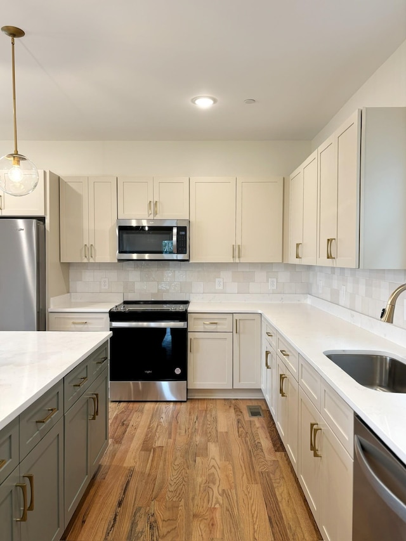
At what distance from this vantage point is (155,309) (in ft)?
11.6

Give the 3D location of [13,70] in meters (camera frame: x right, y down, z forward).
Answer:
(-1.07, -1.13, 2.06)

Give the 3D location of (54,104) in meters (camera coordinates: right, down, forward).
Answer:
(-1.23, -1.38, 3.02)

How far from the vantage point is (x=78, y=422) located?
1.88m

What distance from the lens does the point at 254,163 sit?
3.98 meters

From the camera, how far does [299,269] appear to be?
161 inches

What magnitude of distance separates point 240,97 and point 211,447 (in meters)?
2.68

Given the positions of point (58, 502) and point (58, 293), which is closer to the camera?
point (58, 502)

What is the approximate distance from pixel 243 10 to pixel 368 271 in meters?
1.83

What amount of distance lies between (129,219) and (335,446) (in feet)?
9.20

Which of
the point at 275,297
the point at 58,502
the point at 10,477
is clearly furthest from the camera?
the point at 275,297

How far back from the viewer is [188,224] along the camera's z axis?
367 centimetres

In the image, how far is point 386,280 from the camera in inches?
93.4

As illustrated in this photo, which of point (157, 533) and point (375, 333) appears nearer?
point (157, 533)

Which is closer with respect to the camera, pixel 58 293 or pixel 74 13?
pixel 74 13

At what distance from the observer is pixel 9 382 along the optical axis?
145 cm

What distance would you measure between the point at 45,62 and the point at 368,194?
216 cm

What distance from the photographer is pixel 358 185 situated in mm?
1985

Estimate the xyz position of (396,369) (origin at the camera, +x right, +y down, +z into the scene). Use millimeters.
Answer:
(1004, 513, 1889)

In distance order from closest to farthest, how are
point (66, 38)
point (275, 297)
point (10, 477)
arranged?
point (10, 477)
point (66, 38)
point (275, 297)

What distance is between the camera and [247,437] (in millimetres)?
2832

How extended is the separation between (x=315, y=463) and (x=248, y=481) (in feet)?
2.30

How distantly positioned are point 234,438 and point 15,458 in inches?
75.9
